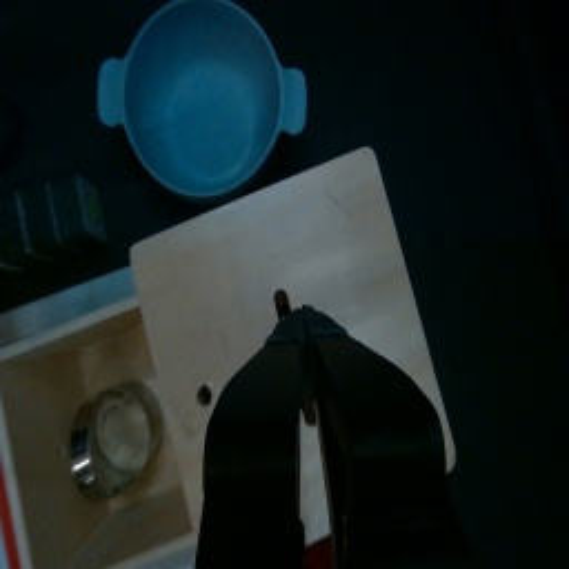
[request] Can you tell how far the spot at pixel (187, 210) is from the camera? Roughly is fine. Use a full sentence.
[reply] The camera depth at the spot at pixel (187, 210) is 31 centimetres.
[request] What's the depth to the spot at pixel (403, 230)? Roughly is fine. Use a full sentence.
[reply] The image puts the spot at pixel (403, 230) at a depth of 32 centimetres.
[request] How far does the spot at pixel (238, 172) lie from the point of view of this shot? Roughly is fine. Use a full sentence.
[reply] Seen from the camera, the spot at pixel (238, 172) lies at a depth of 31 centimetres.
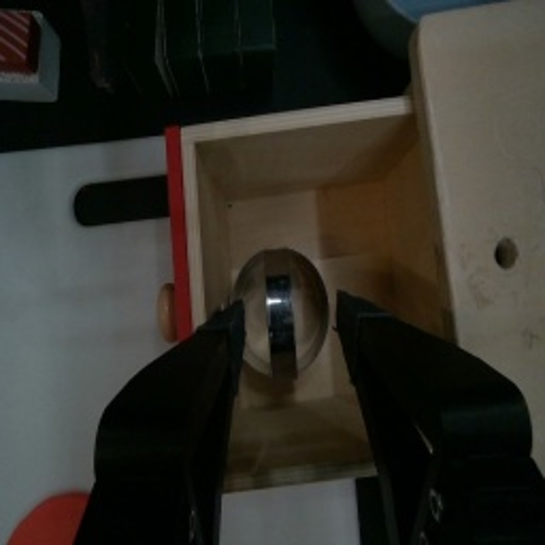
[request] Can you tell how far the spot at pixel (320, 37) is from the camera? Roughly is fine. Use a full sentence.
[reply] The camera depth at the spot at pixel (320, 37) is 22 centimetres.
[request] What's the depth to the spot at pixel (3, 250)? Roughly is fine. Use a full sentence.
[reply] The image puts the spot at pixel (3, 250) at a depth of 21 centimetres.
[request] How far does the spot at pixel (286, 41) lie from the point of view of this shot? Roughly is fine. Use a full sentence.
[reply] Seen from the camera, the spot at pixel (286, 41) lies at a depth of 22 centimetres.
